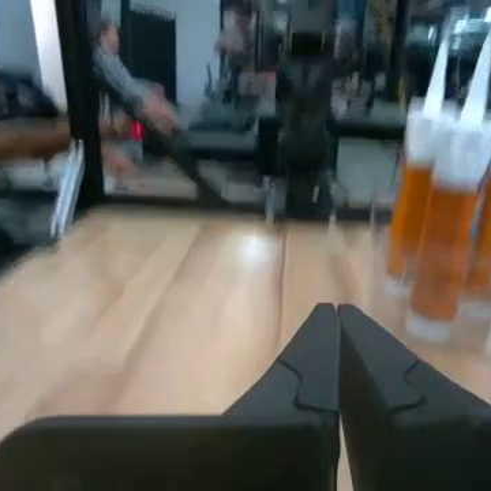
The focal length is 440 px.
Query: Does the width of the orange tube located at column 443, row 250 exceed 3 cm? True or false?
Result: true
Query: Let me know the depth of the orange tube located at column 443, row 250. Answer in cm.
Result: 41.1
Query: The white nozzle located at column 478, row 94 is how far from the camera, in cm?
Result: 38.2
